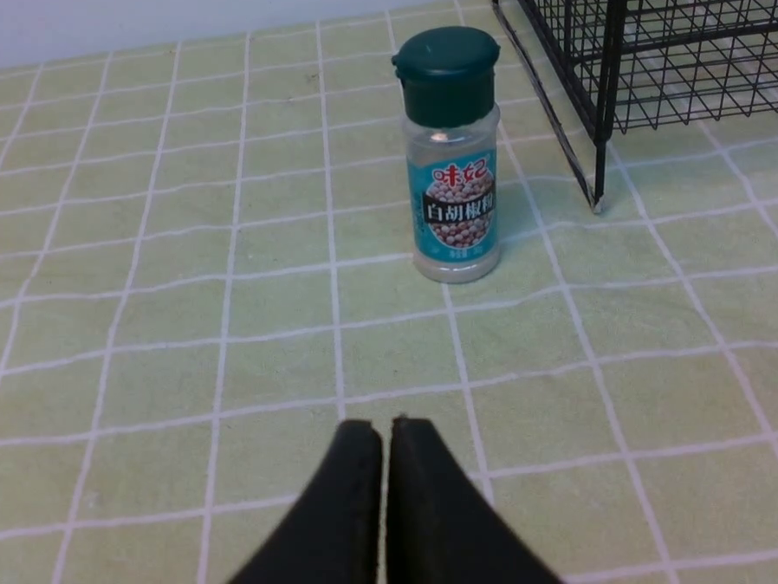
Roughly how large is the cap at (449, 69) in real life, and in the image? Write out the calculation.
Actual span ≈ 3.8 cm
Edges: (438, 28), (465, 124)
Span in pixels = √((465 − 438)² + (124 − 28)²) = 100 px
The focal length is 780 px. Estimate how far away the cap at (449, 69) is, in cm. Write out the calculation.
Distance from the camera = focal length × actual span / span in pixels = 780 × 3.8 / 100 = 29.6 cm
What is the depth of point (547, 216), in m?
0.364
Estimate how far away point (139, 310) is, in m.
0.350
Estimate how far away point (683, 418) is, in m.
0.275
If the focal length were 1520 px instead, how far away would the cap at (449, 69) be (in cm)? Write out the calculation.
Distance from the camera = focal length × actual span / span in pixels = 1520 × 3.8 / 100 = 57.8 cm
